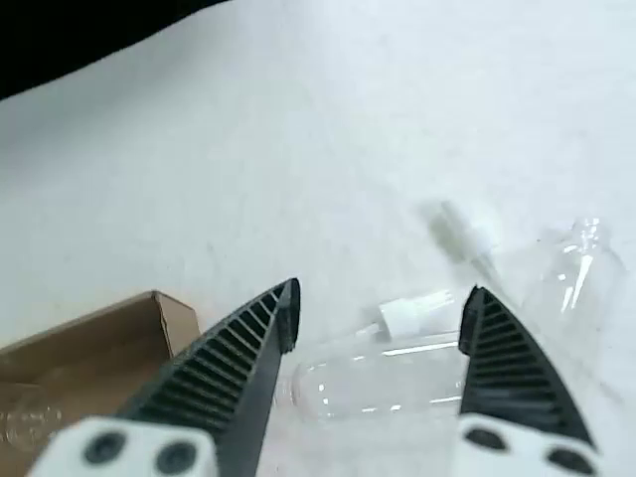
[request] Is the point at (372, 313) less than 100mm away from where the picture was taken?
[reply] No
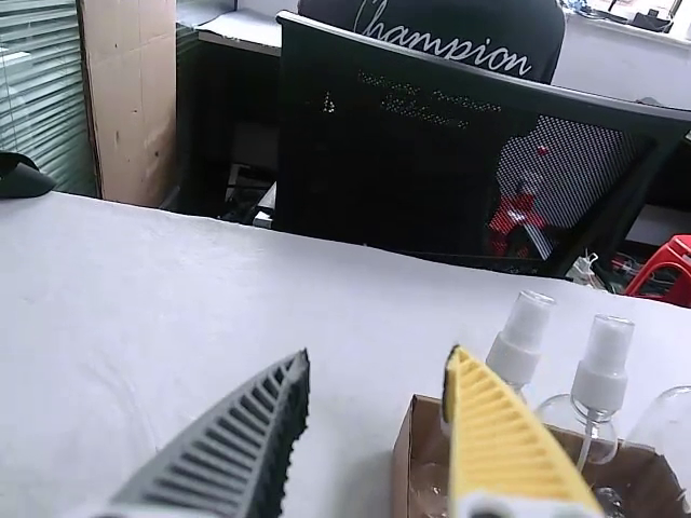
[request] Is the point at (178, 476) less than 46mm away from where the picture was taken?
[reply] No
